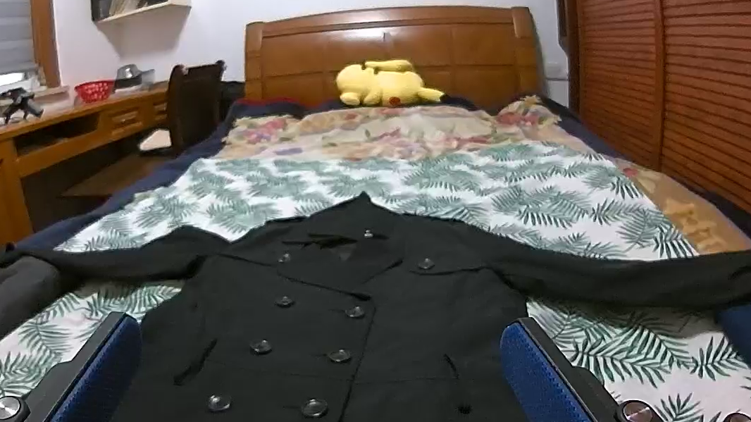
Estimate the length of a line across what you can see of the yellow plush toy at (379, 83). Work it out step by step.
Physical size ≈ 40.0 cm
Endpoints: (334, 83), (425, 83)
Size in pixels = 425 - 334 = 91 px
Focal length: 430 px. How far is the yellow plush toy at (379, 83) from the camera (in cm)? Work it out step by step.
Depth = focal length × physical size / size in pixels = 430 × 40.0 / 91 = 189.0 cm
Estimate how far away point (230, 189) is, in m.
1.06
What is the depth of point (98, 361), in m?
0.09
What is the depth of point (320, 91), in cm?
207.4
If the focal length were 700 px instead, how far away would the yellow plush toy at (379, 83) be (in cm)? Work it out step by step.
Depth = focal length × physical size / size in pixels = 700 × 40.0 / 91 = 307.7 cm
